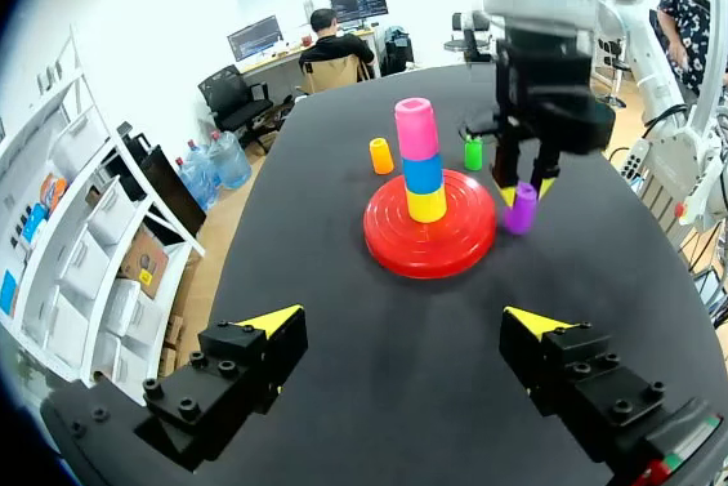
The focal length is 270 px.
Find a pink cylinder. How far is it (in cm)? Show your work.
Location: (416, 125)
Edges: (398, 132), (436, 126)
Apparent size = √((436 - 398)² + (132 - 126)²) = 38 px
Actual size ≈ 3.7 cm
Distance from the camera = focal length × actual size / apparent size = 270 × 3.7 / 38 = 26.3 cm
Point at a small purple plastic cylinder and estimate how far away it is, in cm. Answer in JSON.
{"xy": [519, 218], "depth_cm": 30.4}
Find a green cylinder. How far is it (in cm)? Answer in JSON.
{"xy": [473, 148], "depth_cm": 39.8}
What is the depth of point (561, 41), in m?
0.14
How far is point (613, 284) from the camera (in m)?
0.24
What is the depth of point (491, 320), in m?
0.25
